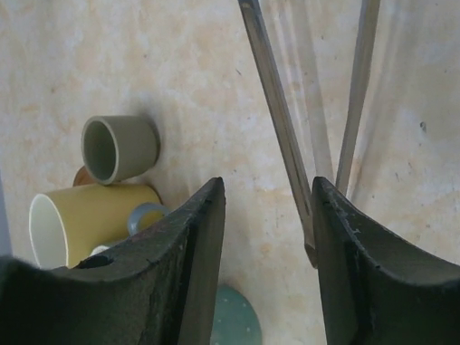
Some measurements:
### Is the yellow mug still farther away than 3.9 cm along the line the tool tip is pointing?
yes

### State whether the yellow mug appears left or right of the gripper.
Pretty sure it's left.

